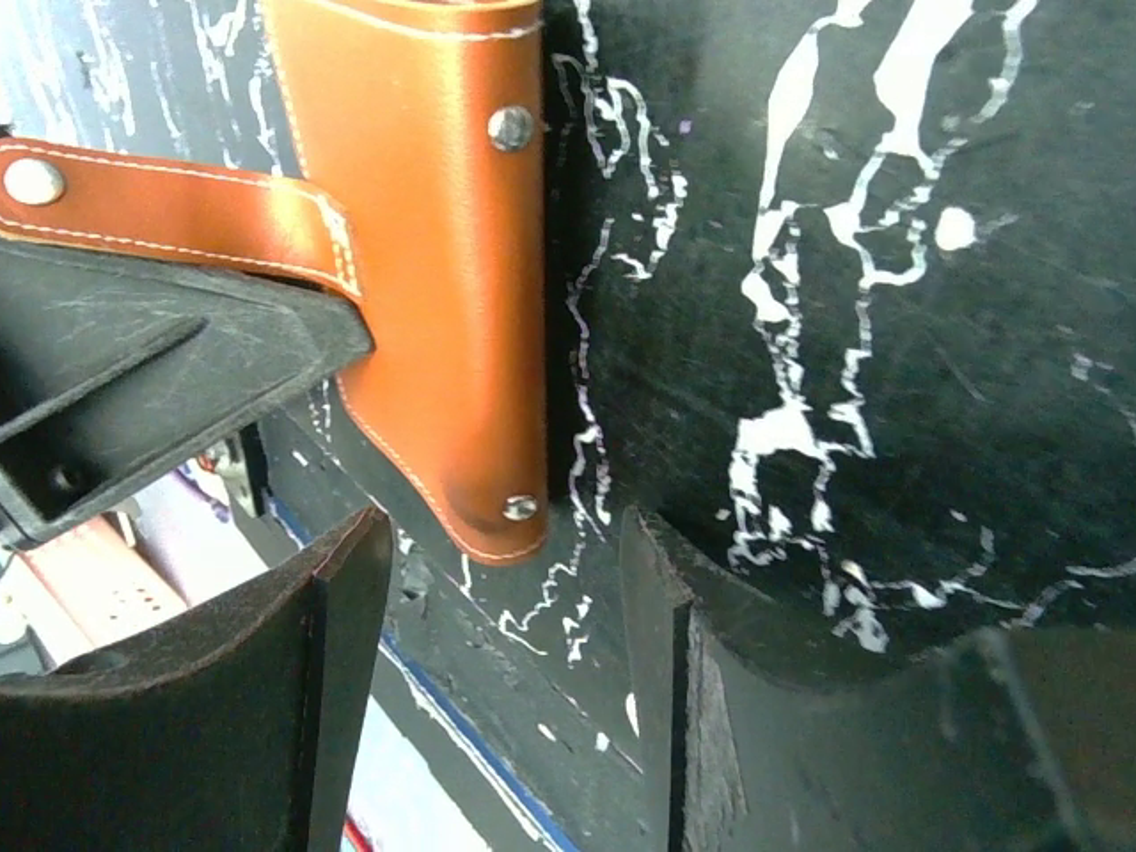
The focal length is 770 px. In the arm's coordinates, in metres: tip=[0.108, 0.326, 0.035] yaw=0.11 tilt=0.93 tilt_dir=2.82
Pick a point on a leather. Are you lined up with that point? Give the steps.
Leather: at (423, 247)
Spot straight below the gripper: (520, 516)
Error right in the picture: about -0.012 m
Error up in the picture: about 0.053 m
Picture right, in the arm's axes = (cos(yaw), sin(yaw)) = (cos(0.11), sin(0.11)) = (0.994, 0.110)
Picture up, in the arm's axes = (-sin(yaw), cos(yaw)) = (-0.110, 0.994)
Move = error right * picture right + error up * picture up = -0.012 * (0.994, 0.110) + 0.053 * (-0.110, 0.994) = (-0.018, 0.051) m
Goal = tip + move = (0.108, 0.326) + (-0.018, 0.051) = (0.090, 0.377) m
Length of the move = sqrt((-0.018)^2 + 0.051^2) = 0.054 m
Lined up (within 0.02 m)? 0.054 >= 0.02, so no
